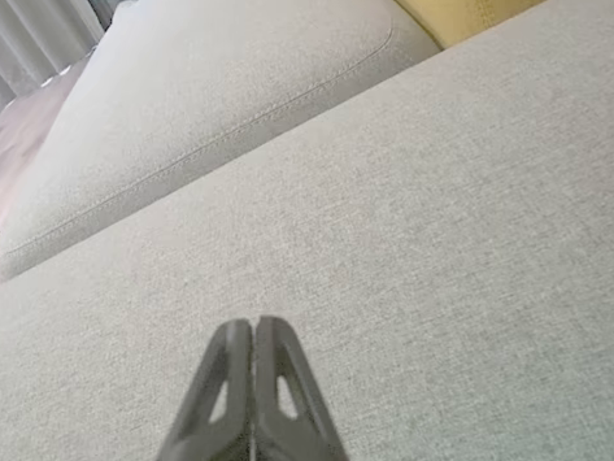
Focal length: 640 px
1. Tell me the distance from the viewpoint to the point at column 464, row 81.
Approximately 40 centimeters.
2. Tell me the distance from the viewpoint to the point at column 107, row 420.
Approximately 29 centimeters.
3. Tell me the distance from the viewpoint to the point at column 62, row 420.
Approximately 30 centimeters.
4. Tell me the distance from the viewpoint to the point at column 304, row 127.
Approximately 48 centimeters.
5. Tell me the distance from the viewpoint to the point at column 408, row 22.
Approximately 70 centimeters.
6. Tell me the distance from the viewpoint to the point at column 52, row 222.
Approximately 69 centimeters.
